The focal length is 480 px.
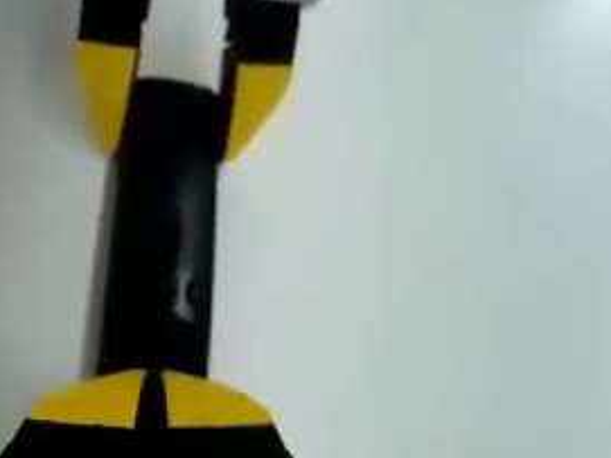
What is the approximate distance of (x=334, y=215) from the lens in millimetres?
213

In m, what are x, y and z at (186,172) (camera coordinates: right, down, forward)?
(-0.044, -0.021, 0.171)

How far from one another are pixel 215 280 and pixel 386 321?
0.081 m

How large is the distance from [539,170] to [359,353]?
0.612 feet

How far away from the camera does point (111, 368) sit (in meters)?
0.145

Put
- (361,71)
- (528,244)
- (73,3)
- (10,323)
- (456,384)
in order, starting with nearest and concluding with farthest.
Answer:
(10,323) < (73,3) < (456,384) < (361,71) < (528,244)

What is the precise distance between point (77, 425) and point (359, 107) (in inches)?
7.89

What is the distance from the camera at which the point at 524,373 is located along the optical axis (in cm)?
24.6

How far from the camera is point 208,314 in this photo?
0.165 metres

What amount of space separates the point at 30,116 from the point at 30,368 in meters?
0.099

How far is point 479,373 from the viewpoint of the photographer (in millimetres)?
230

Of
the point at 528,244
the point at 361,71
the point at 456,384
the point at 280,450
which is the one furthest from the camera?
the point at 528,244

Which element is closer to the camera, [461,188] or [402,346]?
[402,346]

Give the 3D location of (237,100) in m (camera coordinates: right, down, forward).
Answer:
(-0.024, -0.046, 0.167)

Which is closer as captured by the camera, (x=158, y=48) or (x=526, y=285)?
(x=158, y=48)

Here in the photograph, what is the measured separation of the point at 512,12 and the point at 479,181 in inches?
7.48

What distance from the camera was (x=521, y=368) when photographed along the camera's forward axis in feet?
0.805

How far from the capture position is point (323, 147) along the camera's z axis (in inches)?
8.65

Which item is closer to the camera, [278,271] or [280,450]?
[280,450]

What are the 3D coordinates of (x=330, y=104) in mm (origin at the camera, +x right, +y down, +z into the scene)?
(13, -59, 229)

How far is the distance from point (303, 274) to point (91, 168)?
0.314 ft

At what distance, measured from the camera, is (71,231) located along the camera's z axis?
159 millimetres

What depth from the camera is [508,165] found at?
0.281 meters
